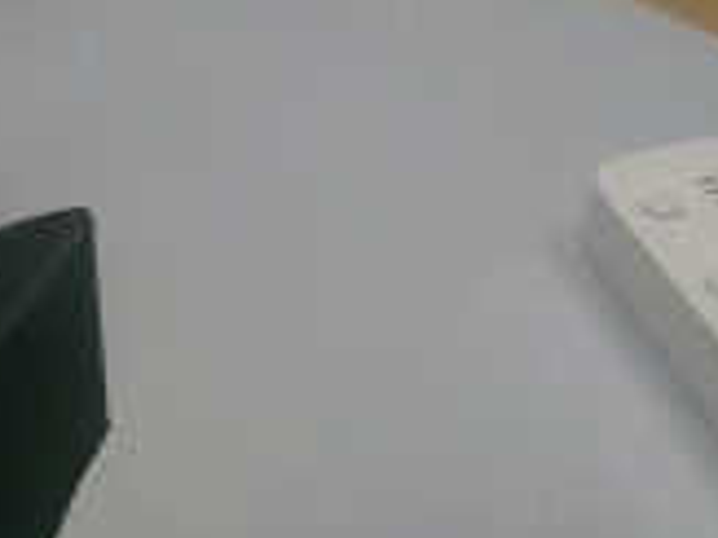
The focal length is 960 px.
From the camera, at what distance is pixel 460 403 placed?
0.311 meters

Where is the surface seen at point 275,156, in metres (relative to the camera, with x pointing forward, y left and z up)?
(0.414, 0.037, 0.049)

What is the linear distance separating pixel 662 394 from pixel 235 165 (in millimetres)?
200

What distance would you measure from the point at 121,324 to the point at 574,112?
221mm

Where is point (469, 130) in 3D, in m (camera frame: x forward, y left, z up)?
(0.424, -0.049, 0.062)

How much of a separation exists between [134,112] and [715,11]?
31.3 cm

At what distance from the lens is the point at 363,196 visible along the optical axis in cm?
39.1

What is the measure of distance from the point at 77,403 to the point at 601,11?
46.7cm

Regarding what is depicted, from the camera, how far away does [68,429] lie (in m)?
0.082

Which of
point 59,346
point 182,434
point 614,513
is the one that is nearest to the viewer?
point 59,346

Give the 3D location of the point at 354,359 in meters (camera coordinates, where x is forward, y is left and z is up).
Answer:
(0.326, 0.002, -0.030)

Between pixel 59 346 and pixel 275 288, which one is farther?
pixel 275 288

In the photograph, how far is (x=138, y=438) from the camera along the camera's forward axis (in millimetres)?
304

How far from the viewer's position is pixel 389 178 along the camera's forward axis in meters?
0.401

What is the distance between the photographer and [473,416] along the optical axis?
30.7cm

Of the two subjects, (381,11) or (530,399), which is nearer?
(530,399)

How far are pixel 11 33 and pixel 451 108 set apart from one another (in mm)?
246

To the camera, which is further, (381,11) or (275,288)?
(381,11)

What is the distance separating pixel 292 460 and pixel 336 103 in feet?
0.658

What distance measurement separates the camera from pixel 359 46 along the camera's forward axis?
48.3 cm

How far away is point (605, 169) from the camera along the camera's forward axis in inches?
13.63

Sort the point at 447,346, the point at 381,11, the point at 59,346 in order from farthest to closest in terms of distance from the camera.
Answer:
the point at 381,11
the point at 447,346
the point at 59,346

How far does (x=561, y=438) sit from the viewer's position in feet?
0.983
